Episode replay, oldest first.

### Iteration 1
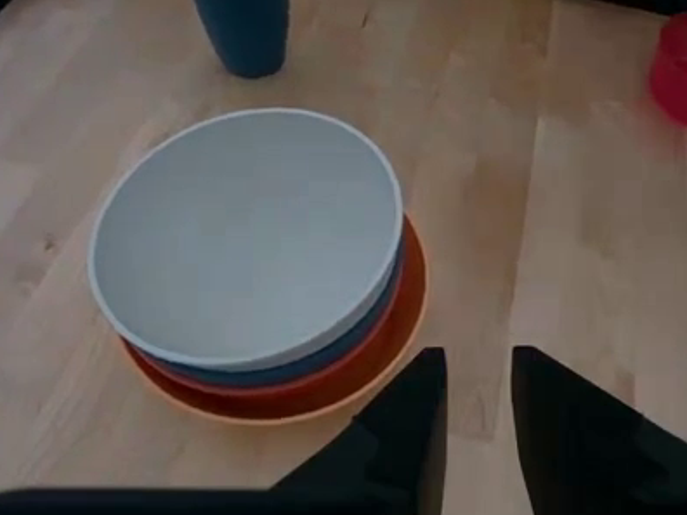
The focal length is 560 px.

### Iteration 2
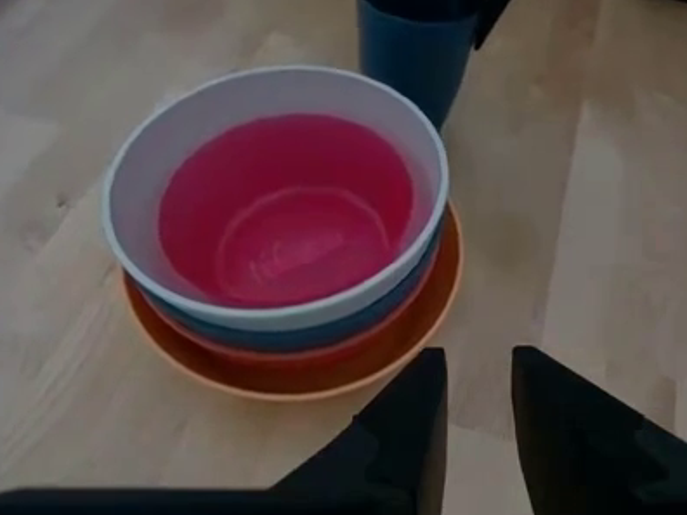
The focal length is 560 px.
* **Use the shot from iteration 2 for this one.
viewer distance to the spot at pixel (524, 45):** 49 centimeters.
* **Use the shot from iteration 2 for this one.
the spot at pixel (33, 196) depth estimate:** 39 centimeters.
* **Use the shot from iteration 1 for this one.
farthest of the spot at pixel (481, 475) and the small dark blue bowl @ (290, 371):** The spot at pixel (481, 475).
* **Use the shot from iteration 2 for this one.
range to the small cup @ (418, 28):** 32 centimeters.
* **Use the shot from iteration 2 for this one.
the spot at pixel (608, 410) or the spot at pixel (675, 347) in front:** The spot at pixel (608, 410).
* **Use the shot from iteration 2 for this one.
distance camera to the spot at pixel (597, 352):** 33 centimeters.
